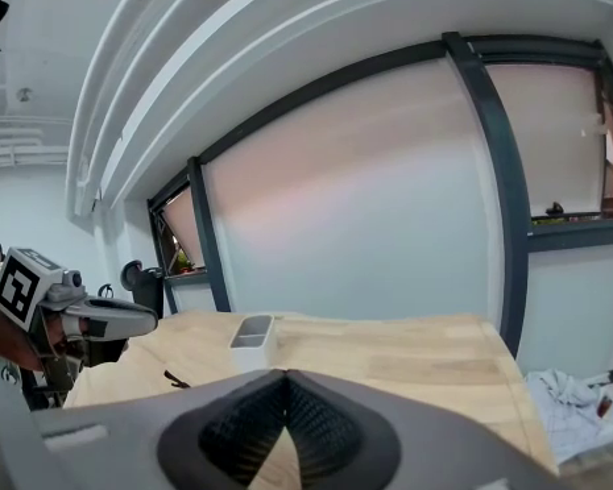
[request] The small grey open case at (252, 331) — depth? Measure in m.
[reply] 0.48 metres
[request] The point at (240, 241) — depth? Measure in m.
[reply] 1.34 metres
[request] The point at (139, 186) — depth? Measure in m.
[reply] 1.47 metres
[request] The point at (415, 150) — depth? Measure in m.
[reply] 0.82 metres
[request] The point at (273, 277) — depth? Measure in m.
[reply] 1.24 metres
[request] The point at (361, 344) — depth? Measure in m.
[reply] 0.44 metres
